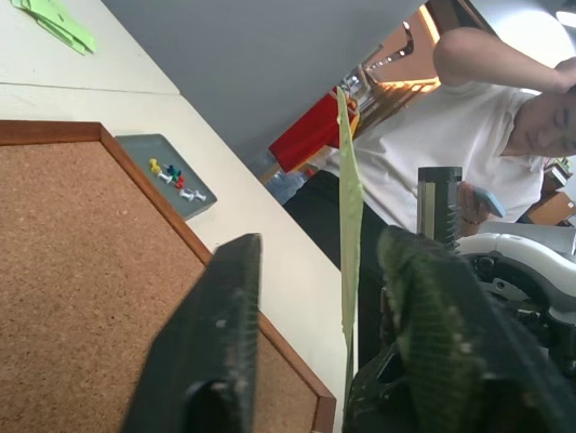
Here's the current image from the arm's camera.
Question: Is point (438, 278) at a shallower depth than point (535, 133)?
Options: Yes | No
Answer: Yes

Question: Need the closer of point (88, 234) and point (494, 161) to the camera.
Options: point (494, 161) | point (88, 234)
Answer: point (88, 234)

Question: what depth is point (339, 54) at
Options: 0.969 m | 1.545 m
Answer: 0.969 m

